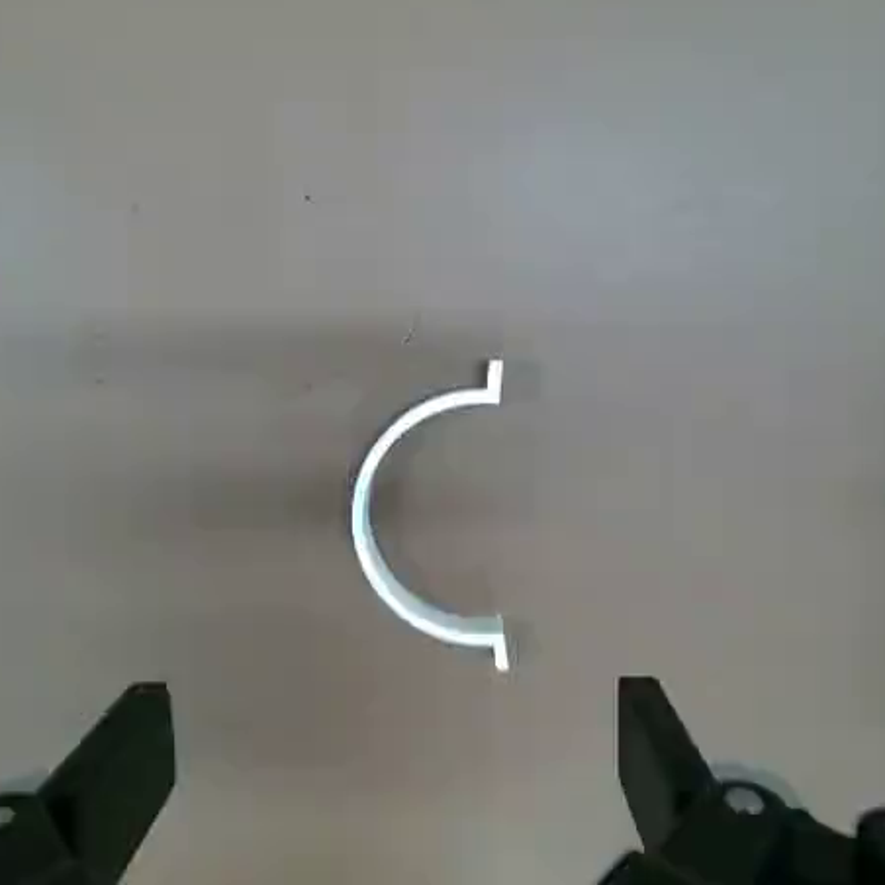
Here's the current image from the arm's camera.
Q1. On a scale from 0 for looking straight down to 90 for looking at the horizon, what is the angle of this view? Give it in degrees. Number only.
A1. 12

